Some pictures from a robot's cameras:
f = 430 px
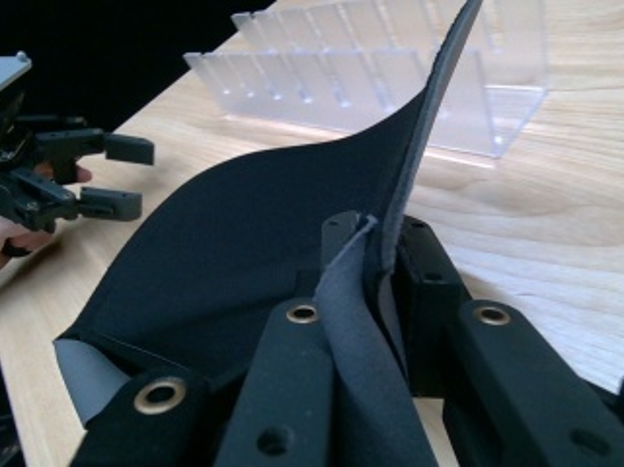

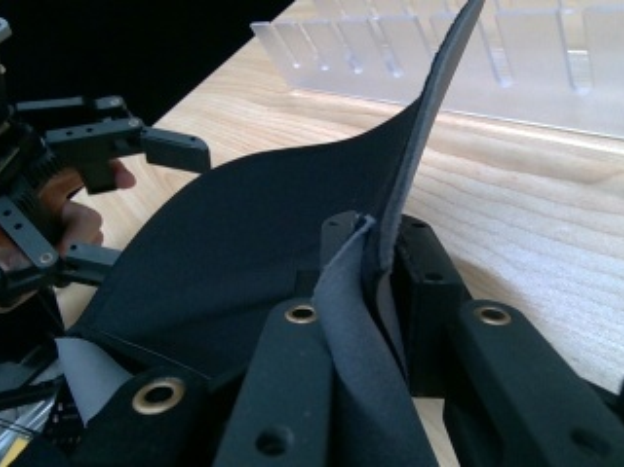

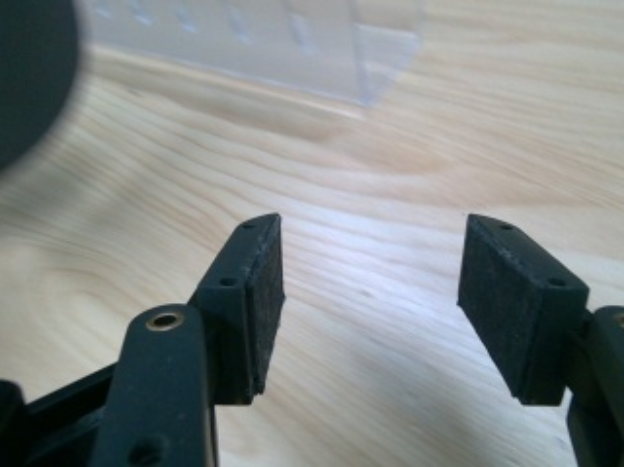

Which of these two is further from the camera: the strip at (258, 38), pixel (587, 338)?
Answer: strip at (258, 38)
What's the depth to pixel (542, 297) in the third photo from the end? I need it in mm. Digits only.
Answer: 171
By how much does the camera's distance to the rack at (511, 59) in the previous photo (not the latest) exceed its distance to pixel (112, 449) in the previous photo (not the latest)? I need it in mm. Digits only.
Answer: 147
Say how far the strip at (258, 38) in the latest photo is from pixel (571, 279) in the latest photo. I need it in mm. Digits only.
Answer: 189
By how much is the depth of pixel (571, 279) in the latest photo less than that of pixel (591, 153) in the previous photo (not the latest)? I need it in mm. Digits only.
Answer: 124
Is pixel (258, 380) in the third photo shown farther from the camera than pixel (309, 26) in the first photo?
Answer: no
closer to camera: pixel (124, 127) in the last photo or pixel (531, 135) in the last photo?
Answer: pixel (531, 135) in the last photo
